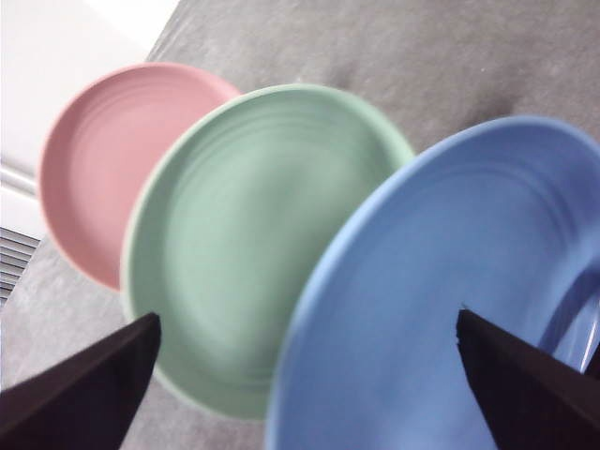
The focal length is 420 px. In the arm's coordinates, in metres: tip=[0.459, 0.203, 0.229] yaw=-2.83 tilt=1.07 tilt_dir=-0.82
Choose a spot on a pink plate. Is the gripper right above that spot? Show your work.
Pink plate: pixel (112, 160)
Where the gripper would land: (310, 325)
Gap right in the image ≈ -0.229 m
Gap up in the image ≈ 0.193 m
Image right, in the arm's axes = (cos(yaw), sin(yaw)) = (cos(-2.83), sin(-2.83)) = (-0.952, -0.307)
Image up, in the arm's axes = (-sin(yaw), cos(yaw)) = (0.307, -0.952)
Move = gap right × image right + gap up × image up = -0.229 × (-0.952, -0.307) + 0.193 × (0.307, -0.952) = (0.277, -0.113) m
Goal = tip + move = (0.459, 0.203) + (0.277, -0.113) = (0.736, 0.090) m
Length of the move = √(0.277² + (-0.113)²) = 0.299 m
Lined up (within 0.02 m)? 0.299 ≥ 0.02, so no
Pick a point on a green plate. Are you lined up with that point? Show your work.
Green plate: pixel (235, 243)
Where the gripper would land: (310, 325)
Gap right in the image ≈ -0.092 m
Gap up in the image ≈ 0.079 m
Image right, in the arm's axes = (cos(yaw), sin(yaw)) = (cos(-2.83), sin(-2.83)) = (-0.952, -0.307)
Image up, in the arm's axes = (-sin(yaw), cos(yaw)) = (0.307, -0.952)
Move = gap right × image right + gap up × image up = -0.092 × (-0.952, -0.307) + 0.079 × (0.307, -0.952) = (0.112, -0.047) m
Goal = tip + move = (0.459, 0.203) + (0.112, -0.047) = (0.571, 0.156) m
Length of the move = √(0.112² + (-0.047)²) = 0.121 m
Lined up (within 0.02 m)? 0.121 ≥ 0.02, so no
